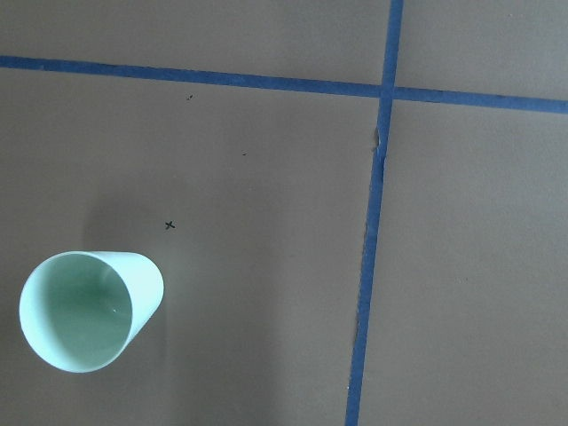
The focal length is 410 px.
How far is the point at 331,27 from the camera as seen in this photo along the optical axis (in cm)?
33.0

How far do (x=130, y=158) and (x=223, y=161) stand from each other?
0.08m

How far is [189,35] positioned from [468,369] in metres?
0.35

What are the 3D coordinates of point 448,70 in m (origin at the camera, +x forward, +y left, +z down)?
(0.326, -0.130, -0.112)

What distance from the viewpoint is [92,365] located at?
0.863ft

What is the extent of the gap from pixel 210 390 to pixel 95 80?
0.28 metres

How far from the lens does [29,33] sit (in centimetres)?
34.3

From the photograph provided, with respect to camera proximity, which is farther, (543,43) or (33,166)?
(33,166)

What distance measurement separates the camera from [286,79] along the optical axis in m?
0.33

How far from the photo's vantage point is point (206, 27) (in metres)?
0.34

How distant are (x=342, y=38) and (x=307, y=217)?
0.15 m

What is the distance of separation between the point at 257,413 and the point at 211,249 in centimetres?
14.0

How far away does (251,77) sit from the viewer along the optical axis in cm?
33.4

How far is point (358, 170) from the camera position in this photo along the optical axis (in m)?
0.33

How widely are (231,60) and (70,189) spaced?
0.17 m

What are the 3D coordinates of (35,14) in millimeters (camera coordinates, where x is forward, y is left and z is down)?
(343, 210, -166)

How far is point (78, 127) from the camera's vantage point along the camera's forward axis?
0.34m

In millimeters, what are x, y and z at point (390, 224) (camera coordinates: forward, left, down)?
(331, -85, 10)

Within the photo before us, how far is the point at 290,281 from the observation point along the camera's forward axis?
1.101ft
